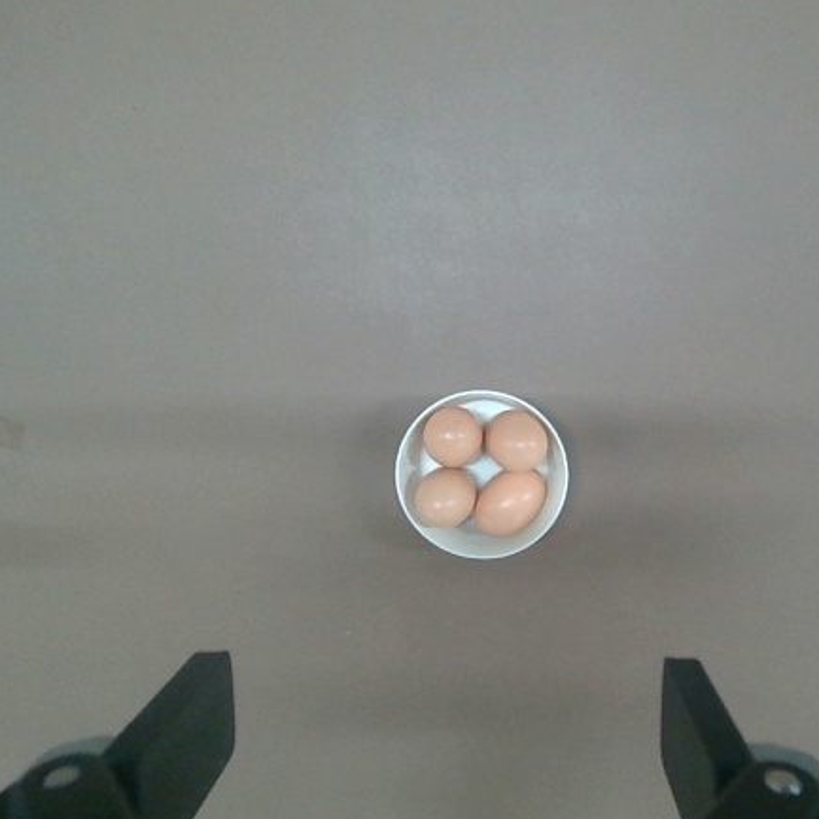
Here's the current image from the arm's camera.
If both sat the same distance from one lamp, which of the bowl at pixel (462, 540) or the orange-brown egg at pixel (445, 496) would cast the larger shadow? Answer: the bowl
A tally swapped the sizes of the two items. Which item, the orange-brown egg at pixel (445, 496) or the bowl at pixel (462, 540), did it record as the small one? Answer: the bowl
